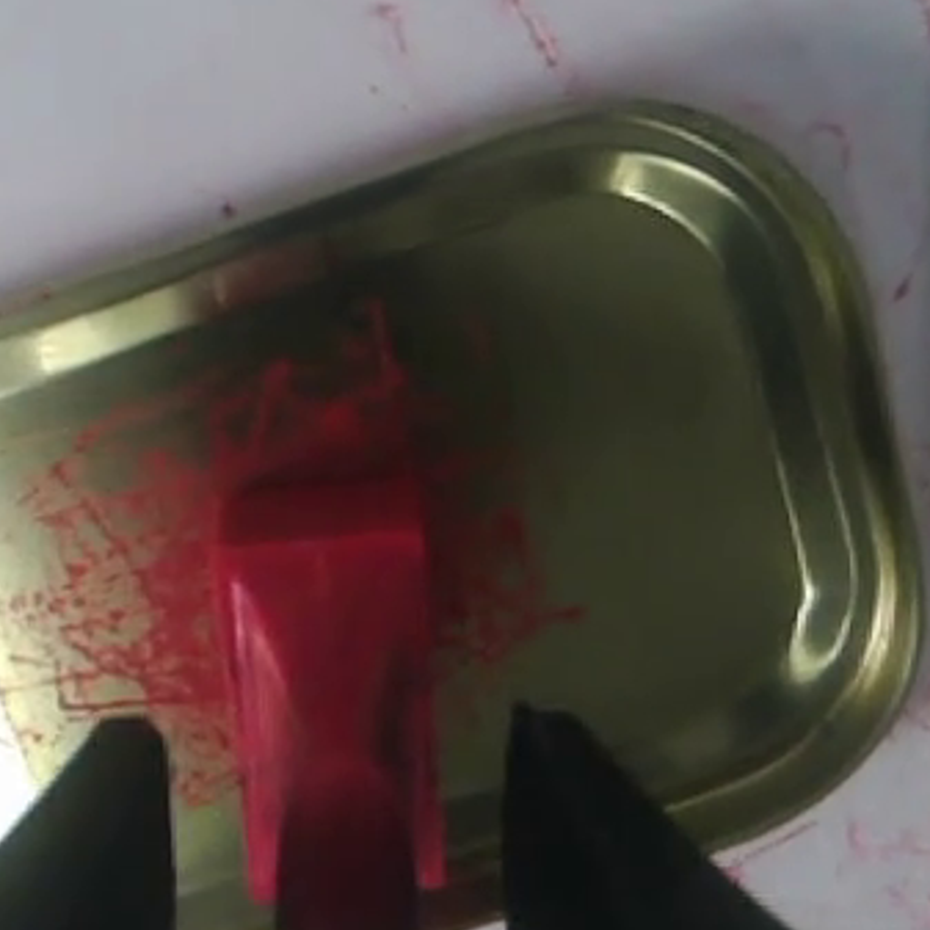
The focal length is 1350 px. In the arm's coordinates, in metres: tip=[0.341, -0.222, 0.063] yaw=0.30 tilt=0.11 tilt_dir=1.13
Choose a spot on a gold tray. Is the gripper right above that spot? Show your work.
Gold tray: at (680, 404)
Spot straight below the gripper: (336, 813)
Error right in the image: about 0.041 m
Error up in the image: about 0.027 m
Image right, in the arm's axes = (cos(yaw), sin(yaw)) = (cos(0.30), sin(0.30)) = (0.955, 0.296)
Image up, in the arm's axes = (-sin(yaw), cos(yaw)) = (-0.296, 0.955)
Move = error right * image right + error up * image up = 0.041 * (0.955, 0.296) + 0.027 * (-0.296, 0.955) = (0.031, 0.038) m
New position = tip + move = (0.341, -0.222) + (0.031, 0.038) = (0.372, -0.184) m
Distance to move = sqrt(0.031^2 + 0.038^2) = 0.049 m
Lined up (within 0.02 m)? 0.049 >= 0.02, so no
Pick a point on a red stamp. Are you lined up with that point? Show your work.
Red stamp: at (321, 597)
Spot straight below the gripper: (336, 813)
Error right in the image: about 0.000 m
Error up in the image: about 0.014 m
Image right, in the arm's axes = (cos(yaw), sin(yaw)) = (cos(0.30), sin(0.30)) = (0.955, 0.296)
Image up, in the arm's axes = (-sin(yaw), cos(yaw)) = (-0.296, 0.955)
Move = error right * image right + error up * image up = 0.000 * (0.955, 0.296) + 0.014 * (-0.296, 0.955) = (-0.004, 0.013) m
New position = tip + move = (0.341, -0.222) + (-0.004, 0.013) = (0.337, -0.209) m
Distance to move = sqrt((-0.004)^2 + 0.013^2) = 0.014 m
Lined up (within 0.02 m)? 0.014 < 0.02, so yes
